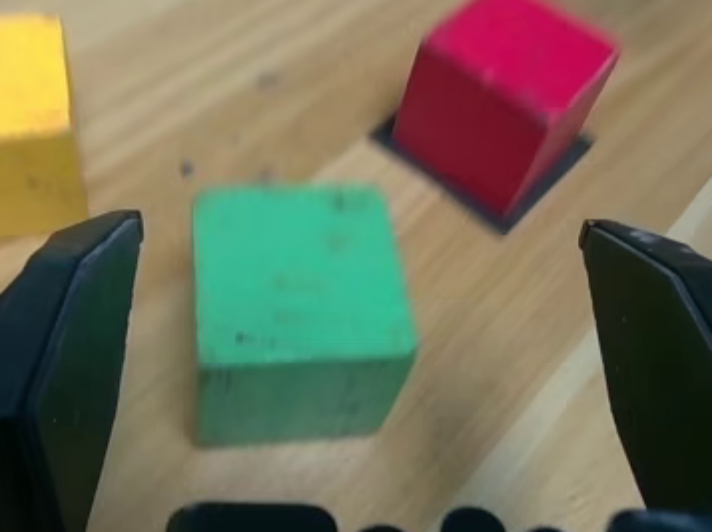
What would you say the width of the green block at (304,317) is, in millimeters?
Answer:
38 mm.
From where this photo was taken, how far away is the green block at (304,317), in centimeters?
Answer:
14.0 cm.
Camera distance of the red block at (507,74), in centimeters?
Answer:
19.1 cm.
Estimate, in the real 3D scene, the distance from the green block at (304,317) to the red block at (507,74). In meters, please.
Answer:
0.088 m.
